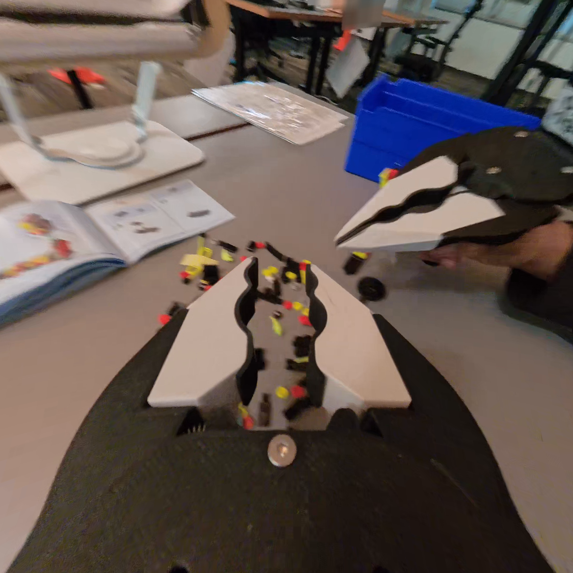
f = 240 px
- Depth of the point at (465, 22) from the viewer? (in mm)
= 2290
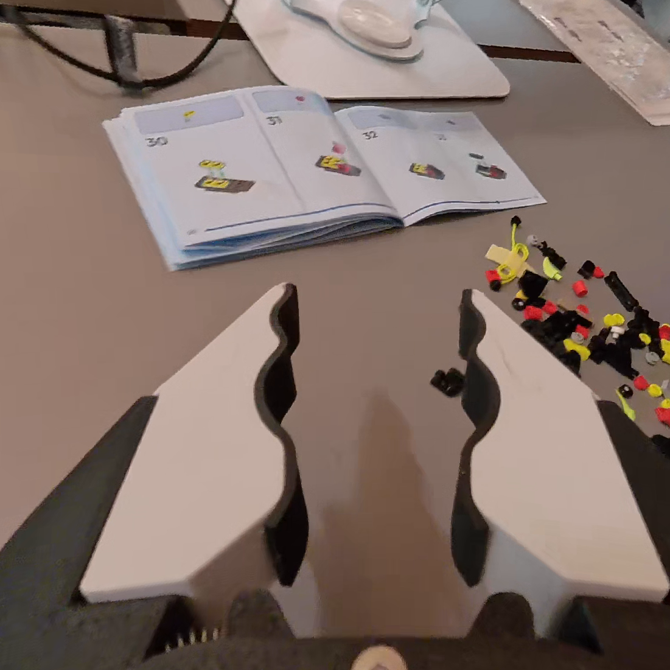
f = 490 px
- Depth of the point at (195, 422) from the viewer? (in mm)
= 90
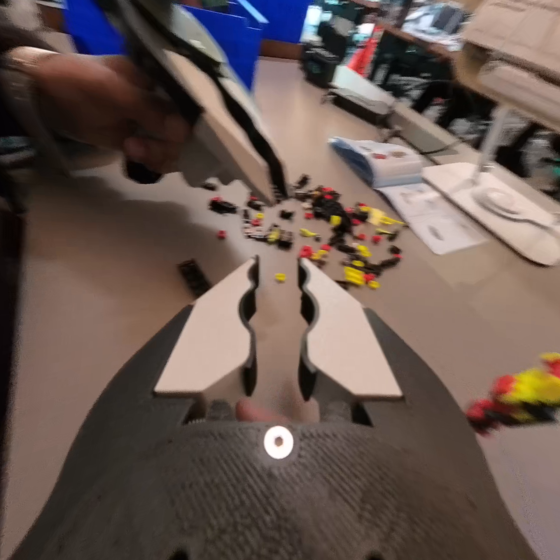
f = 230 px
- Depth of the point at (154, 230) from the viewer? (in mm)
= 227
